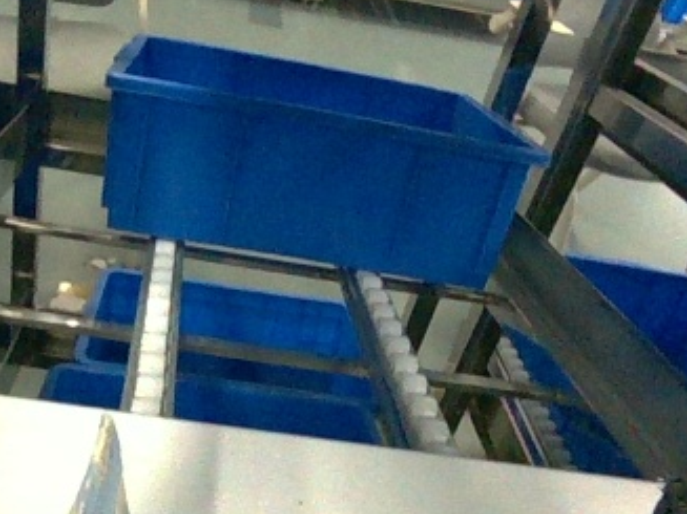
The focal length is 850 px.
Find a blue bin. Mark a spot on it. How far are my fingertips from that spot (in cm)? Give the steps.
Where the fingertips would meet: pixel (305, 489), depth ≈ 10.1 cm
Blue bin: pixel (236, 150), depth ≈ 88.0 cm
Ahead = object depth - fingertip depth = 88.0 - 10.1 = 77.9 cm
Right of the fingertips ≈ -0.3 cm
Down from the fingertips ≈ -17.9 cm
Straight-line distance = √(ahead² + right² + down²) = √(77.9² + (-0.3)² + (-17.9)²) = 79.9 cm
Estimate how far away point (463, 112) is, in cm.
111.8
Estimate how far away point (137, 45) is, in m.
1.040
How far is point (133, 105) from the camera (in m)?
0.860
